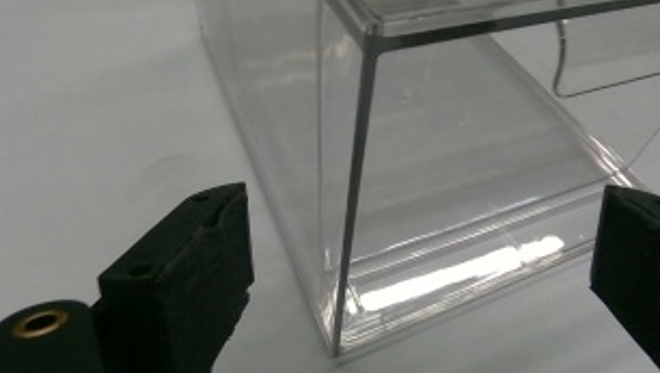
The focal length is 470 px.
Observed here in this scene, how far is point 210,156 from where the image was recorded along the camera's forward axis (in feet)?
0.65

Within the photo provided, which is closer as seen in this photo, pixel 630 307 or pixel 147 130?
pixel 630 307

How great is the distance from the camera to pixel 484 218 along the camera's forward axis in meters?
0.18

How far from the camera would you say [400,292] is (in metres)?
0.16

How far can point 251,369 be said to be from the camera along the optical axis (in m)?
0.14

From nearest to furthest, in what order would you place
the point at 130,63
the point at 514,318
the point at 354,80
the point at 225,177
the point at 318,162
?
the point at 354,80, the point at 318,162, the point at 514,318, the point at 225,177, the point at 130,63

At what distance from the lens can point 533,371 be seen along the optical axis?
0.14 meters

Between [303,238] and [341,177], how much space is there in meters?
0.07

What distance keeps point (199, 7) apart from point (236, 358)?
0.17 metres

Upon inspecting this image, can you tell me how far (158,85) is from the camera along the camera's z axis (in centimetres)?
22.4

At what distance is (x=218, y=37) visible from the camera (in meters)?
0.20

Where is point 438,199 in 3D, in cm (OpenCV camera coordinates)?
(4.4, 0.5, 18.6)

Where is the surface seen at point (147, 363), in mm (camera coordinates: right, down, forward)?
(-26, 25, 70)

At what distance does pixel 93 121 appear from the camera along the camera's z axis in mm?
207

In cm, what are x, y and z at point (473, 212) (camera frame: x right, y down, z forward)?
(5.8, 1.0, 18.3)

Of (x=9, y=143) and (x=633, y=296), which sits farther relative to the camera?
(x=9, y=143)

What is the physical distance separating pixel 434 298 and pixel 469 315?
0.01m

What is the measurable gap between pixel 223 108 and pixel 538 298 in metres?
0.15

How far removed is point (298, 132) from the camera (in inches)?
4.59

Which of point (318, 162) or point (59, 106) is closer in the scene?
point (318, 162)

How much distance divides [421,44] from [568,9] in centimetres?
2.7

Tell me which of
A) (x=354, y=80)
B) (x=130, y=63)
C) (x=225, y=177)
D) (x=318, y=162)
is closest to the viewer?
(x=354, y=80)
